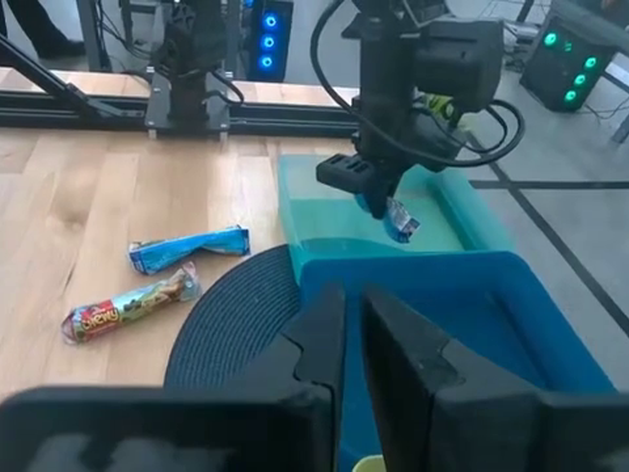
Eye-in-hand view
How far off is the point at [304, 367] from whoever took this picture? It's about 0.063 m away.
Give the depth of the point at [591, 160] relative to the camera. About 3.000 m.
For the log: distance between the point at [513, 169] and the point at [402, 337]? Straight line: 2.970 m.
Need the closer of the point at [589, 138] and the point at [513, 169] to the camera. It looks like the point at [513, 169] is nearer.
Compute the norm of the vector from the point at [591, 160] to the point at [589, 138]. The distance is about 0.393 m.
